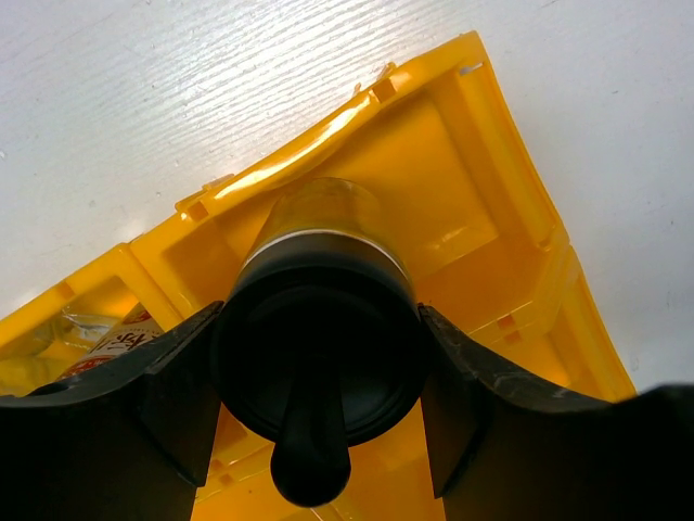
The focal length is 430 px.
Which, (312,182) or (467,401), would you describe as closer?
(467,401)

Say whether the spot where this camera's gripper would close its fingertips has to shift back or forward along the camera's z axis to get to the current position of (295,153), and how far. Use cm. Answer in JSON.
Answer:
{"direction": "forward", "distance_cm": 1.9}

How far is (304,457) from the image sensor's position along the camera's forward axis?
88mm

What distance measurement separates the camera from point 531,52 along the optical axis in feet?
0.75

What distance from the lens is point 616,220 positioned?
0.26 m

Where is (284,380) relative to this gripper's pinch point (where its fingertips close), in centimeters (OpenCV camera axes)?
(-1.0, 1.6, -2.9)

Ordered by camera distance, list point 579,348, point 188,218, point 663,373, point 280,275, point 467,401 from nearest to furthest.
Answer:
point 467,401 < point 280,275 < point 188,218 < point 579,348 < point 663,373

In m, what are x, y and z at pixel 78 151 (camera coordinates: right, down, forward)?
(-0.149, -0.065, 0.242)

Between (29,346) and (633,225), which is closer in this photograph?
(29,346)

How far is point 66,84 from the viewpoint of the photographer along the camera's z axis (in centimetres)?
23.1

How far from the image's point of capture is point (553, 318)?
0.20 m

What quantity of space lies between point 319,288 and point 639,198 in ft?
0.77

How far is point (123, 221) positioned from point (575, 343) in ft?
0.90

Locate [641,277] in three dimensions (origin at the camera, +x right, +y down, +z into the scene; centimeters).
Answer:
(19.2, 0.8, 26.7)

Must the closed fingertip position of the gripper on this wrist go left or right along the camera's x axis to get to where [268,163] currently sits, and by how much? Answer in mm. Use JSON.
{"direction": "left", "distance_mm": 23}

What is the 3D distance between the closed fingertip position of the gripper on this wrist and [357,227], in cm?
3.2

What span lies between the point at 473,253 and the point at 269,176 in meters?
0.14

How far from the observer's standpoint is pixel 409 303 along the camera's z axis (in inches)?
4.57

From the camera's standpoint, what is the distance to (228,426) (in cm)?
21.9

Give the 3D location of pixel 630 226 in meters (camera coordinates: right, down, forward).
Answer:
(0.178, -0.023, 0.257)

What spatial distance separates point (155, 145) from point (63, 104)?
54 mm

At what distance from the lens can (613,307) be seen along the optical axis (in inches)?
10.76

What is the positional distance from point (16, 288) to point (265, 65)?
8.23 inches

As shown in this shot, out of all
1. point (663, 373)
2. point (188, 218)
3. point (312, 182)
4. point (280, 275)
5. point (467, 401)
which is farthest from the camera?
point (663, 373)

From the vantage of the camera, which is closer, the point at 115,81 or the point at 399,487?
the point at 115,81

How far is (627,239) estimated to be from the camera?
0.851ft

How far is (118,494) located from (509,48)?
10.02 inches
